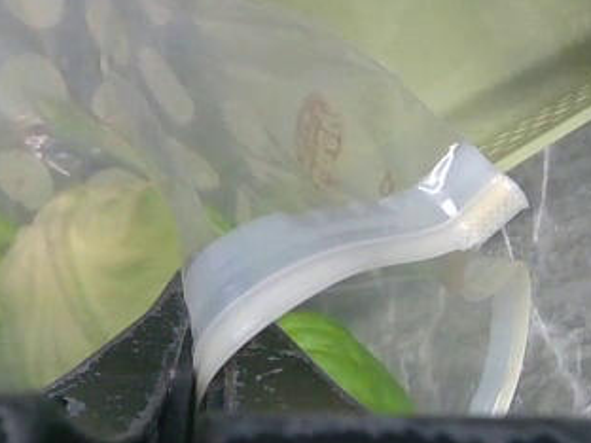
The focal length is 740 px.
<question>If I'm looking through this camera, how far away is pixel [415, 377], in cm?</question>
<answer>39.7 cm</answer>
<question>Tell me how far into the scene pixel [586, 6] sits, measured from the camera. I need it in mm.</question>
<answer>451 mm</answer>
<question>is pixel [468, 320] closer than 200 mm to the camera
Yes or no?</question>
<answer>No</answer>
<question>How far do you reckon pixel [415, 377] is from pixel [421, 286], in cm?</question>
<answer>4.7 cm</answer>
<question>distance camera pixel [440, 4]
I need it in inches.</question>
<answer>16.7 in</answer>
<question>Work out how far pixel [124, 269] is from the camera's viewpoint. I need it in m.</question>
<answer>0.273 m</answer>
